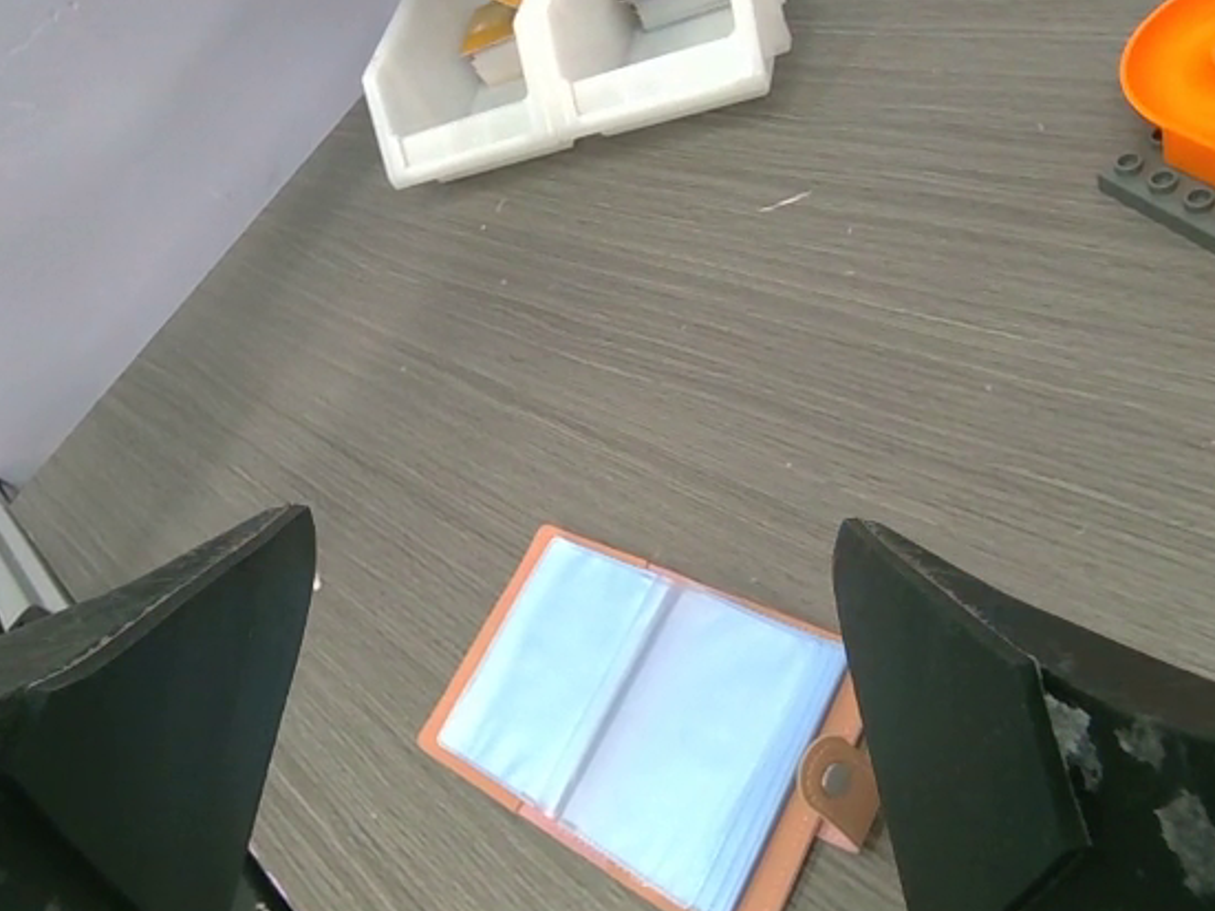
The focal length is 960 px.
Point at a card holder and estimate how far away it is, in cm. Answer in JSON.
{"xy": [614, 709], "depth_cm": 33.4}
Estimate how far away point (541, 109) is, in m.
0.521
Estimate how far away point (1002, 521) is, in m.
0.320
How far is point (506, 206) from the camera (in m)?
0.565
